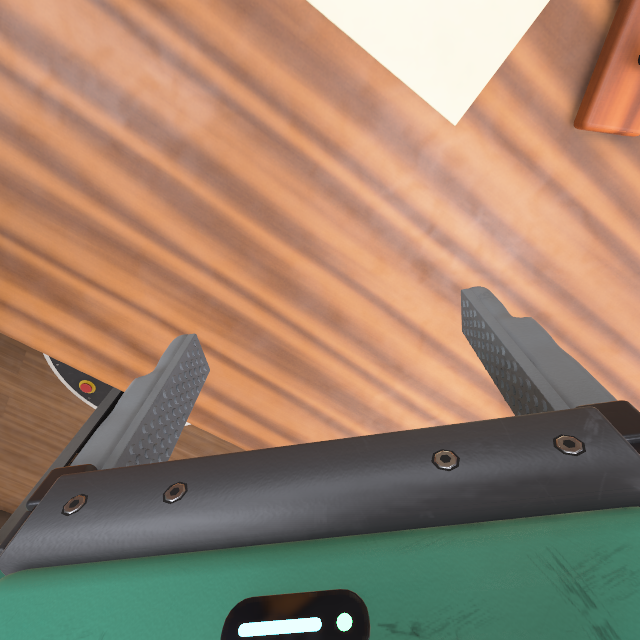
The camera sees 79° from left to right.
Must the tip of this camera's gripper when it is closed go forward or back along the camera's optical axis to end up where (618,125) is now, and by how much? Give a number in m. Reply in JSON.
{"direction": "forward", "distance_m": 0.195}

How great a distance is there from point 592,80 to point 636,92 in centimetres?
3.8

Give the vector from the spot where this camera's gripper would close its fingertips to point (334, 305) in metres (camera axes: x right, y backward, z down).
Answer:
(0.015, -0.314, -0.023)

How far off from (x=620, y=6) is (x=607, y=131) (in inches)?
3.86

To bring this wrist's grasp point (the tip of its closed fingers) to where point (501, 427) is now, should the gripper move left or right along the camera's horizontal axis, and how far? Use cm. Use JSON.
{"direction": "right", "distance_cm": 3.0}

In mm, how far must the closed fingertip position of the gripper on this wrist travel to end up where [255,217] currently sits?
300

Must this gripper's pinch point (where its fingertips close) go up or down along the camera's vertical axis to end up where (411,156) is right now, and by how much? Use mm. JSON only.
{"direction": "up", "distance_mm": 174}

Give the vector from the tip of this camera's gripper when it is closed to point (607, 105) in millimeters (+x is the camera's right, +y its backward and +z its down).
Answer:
(259, -188, -201)

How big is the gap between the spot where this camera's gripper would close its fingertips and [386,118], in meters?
0.305

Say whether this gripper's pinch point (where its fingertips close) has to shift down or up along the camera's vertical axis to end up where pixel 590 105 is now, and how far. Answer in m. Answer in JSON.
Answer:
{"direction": "up", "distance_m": 0.203}

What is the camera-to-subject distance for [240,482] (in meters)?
0.072

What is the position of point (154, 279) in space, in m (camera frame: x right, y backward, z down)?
(-0.200, -0.467, -0.049)

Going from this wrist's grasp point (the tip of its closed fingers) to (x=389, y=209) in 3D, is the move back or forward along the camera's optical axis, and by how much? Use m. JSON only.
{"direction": "forward", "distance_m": 0.258}

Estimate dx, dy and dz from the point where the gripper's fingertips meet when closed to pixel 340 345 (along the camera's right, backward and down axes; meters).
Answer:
(0.023, -0.341, 0.028)

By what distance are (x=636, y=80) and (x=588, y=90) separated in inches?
1.39

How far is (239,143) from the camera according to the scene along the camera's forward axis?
1.296 feet

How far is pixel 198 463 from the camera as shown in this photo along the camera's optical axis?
79mm

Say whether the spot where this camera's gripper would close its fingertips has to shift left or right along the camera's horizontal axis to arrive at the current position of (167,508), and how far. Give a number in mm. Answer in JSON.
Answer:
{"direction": "left", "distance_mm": 31}

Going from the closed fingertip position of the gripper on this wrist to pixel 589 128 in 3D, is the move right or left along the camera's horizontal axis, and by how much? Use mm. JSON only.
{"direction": "right", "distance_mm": 251}

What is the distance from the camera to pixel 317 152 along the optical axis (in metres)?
0.398
